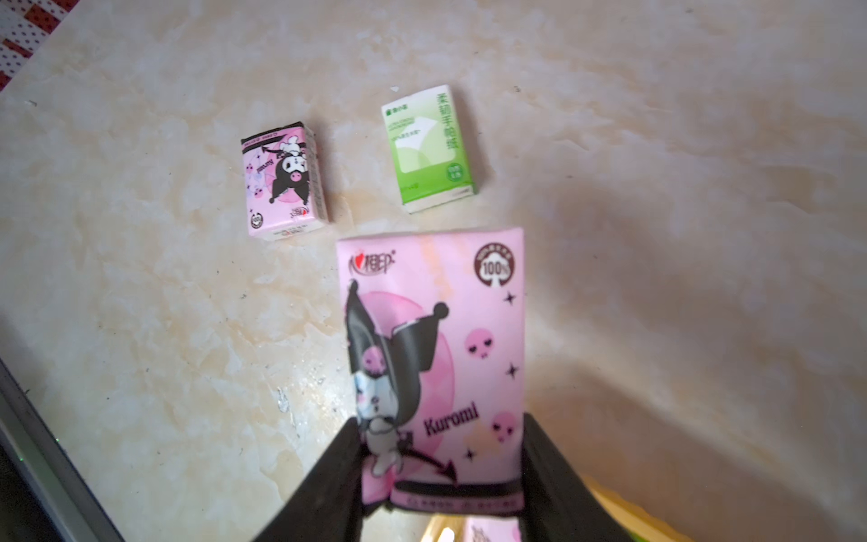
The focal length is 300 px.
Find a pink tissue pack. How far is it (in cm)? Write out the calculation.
Location: (431, 290)
Edge pixels: (353, 380), (523, 371)
Span in pixels = sqrt((523 - 353)**2 + (380 - 371)**2) = 170 px
Actual span ~ 4.6 cm
Depth = focal length * actual span / span in pixels = 300 * 4.6 / 170 = 8.1 cm
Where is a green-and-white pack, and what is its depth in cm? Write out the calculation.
Location: (429, 151)
Edge pixels: (413, 93), (440, 203)
Span in pixels = sqrt((440 - 413)**2 + (203 - 93)**2) = 113 px
Actual span ~ 7.8 cm
Depth = focal length * actual span / span in pixels = 300 * 7.8 / 113 = 20.7 cm
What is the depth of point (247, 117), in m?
0.267
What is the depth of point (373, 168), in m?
0.246
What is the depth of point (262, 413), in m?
0.229
